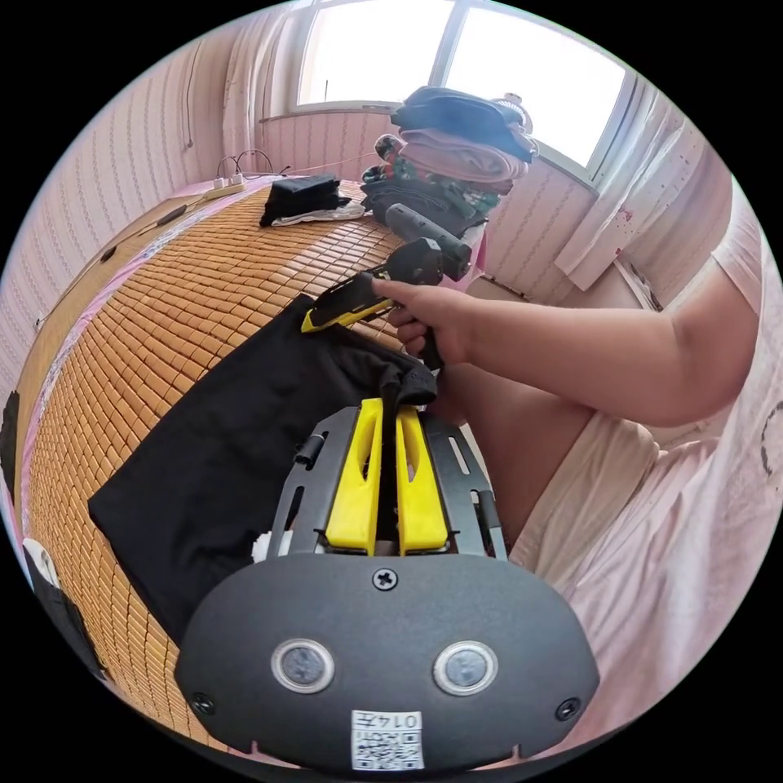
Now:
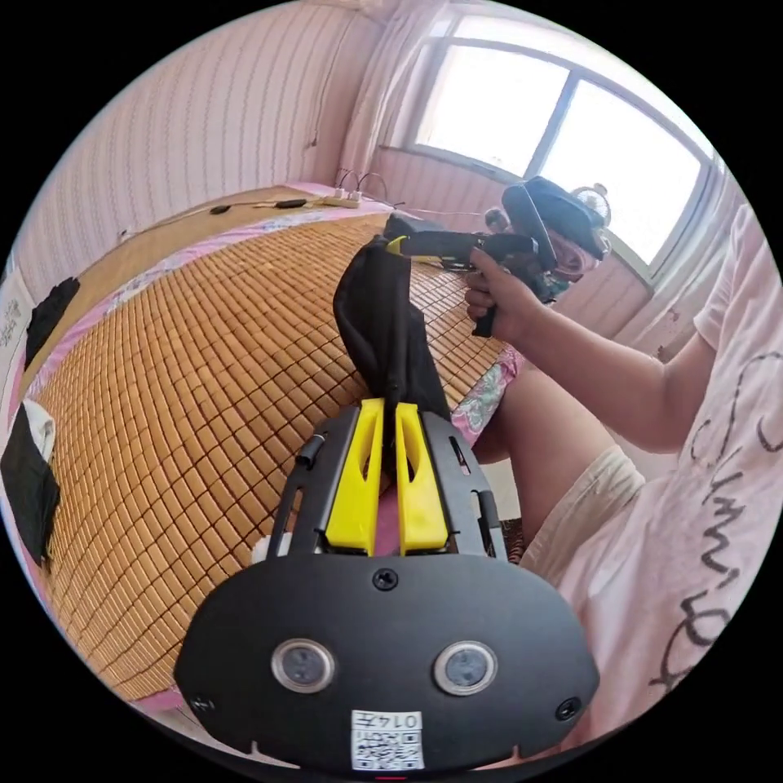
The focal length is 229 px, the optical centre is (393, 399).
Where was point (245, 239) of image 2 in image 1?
[127, 278]
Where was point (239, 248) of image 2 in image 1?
[121, 291]
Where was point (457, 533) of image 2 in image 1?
on the gripper
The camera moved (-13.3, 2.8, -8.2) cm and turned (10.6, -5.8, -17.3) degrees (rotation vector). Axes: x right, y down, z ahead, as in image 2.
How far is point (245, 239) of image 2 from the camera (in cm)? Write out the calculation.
Same point in image 1: (127, 278)
Lens distortion: too large to triangulate
Depth ≈ 57.3 cm
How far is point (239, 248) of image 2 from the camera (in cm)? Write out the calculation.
Same point in image 1: (121, 291)
Lens distortion: too large to triangulate
Depth ≈ 53.6 cm
